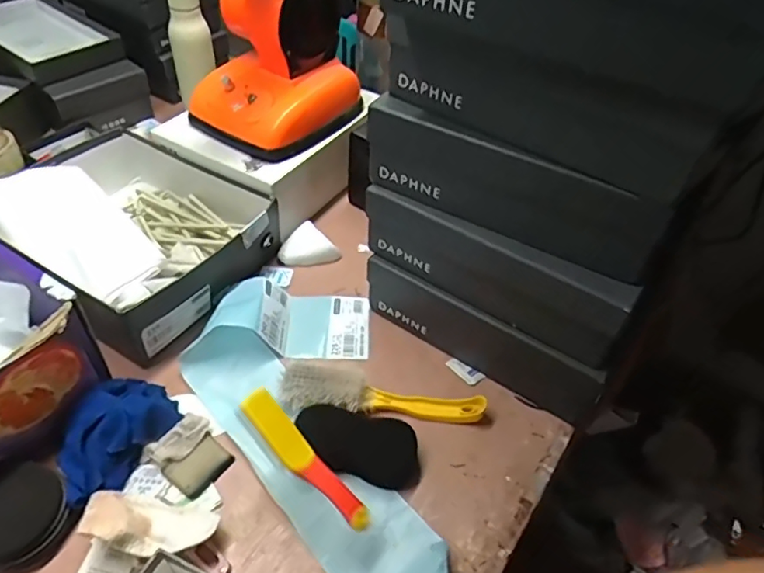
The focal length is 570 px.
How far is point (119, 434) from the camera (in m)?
0.56
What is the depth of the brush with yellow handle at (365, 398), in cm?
64.0
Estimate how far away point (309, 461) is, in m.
0.51
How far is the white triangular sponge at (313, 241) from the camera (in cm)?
79.6
